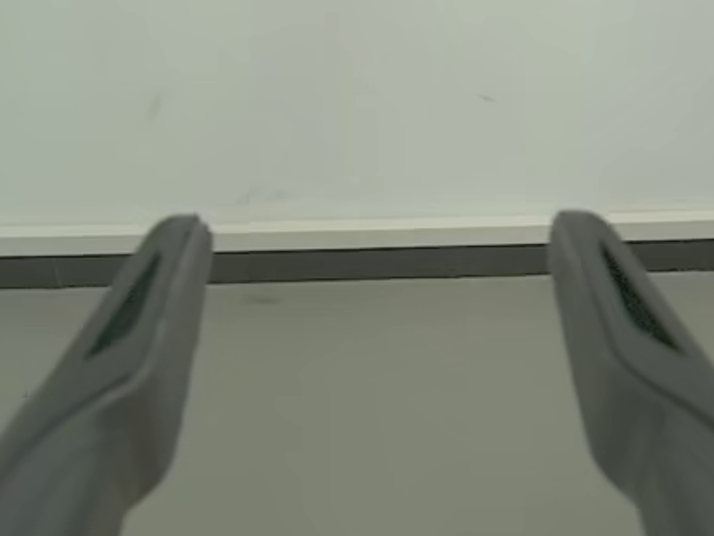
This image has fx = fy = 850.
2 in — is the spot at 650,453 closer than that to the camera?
No.
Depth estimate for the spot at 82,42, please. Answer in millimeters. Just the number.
653
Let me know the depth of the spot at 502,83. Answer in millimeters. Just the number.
695
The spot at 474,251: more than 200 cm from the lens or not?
No.
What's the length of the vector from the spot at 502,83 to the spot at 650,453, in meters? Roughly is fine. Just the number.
0.64
